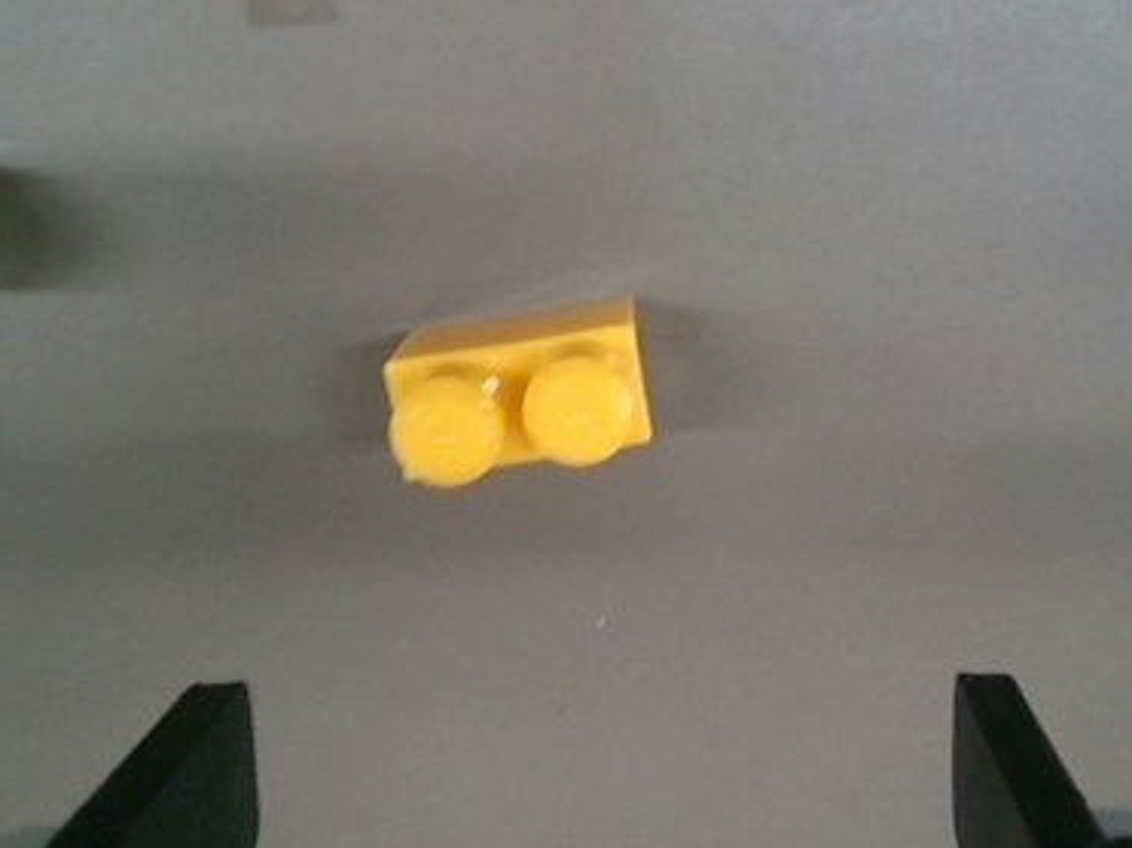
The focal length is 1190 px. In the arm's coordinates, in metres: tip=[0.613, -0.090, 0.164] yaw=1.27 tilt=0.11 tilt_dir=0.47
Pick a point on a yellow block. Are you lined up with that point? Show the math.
Yellow block: pixel (541, 385)
Going straight down, the gripper lands at: (602, 433)
Error right in the picture ≈ -0.014 m
Error up in the picture ≈ 0.011 m
Picture right, in the arm's axes = (cos(yaw), sin(yaw)) = (cos(1.27), sin(1.27)) = (0.296, 0.955)
Picture up, in the arm's axes = (-sin(yaw), cos(yaw)) = (-0.955, 0.296)
Move = error right · picture right + error up · picture up = -0.014 · (0.296, 0.955) + 0.011 · (-0.955, 0.296) = (-0.015, -0.010) m
Target = tip + move = (0.613, -0.090) + (-0.015, -0.010) = (0.598, -0.100) m
Distance to move = √((-0.015)² + (-0.010)²) = 0.018 m
Lined up (within 0.02 m)? 0.018 < 0.02, so yes
